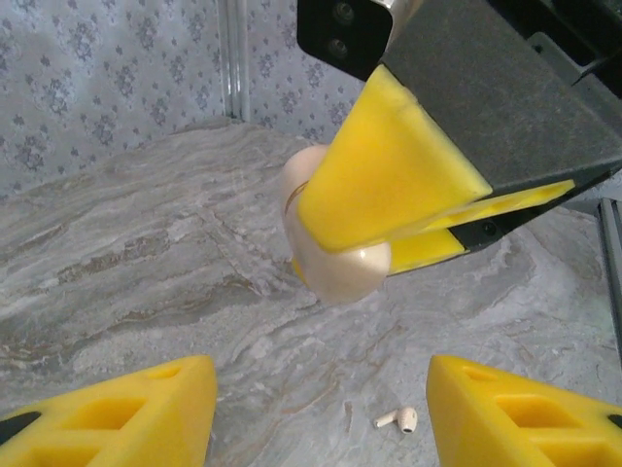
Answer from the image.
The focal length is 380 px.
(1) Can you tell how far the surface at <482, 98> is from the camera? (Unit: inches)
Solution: 2.9
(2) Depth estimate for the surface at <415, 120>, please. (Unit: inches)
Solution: 2.9
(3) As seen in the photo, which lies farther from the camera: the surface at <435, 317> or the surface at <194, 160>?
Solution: surface at <194, 160>
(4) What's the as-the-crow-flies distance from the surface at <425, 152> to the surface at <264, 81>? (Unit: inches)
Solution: 31.5
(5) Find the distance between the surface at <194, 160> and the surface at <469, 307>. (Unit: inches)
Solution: 18.3
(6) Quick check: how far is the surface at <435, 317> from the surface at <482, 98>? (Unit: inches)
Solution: 13.2
